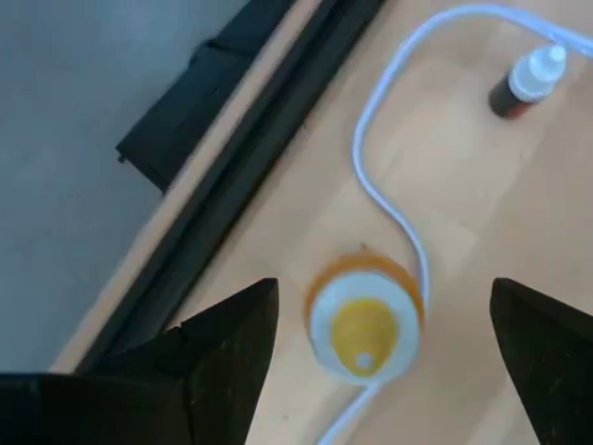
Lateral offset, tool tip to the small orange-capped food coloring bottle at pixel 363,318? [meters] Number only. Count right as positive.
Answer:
-0.007
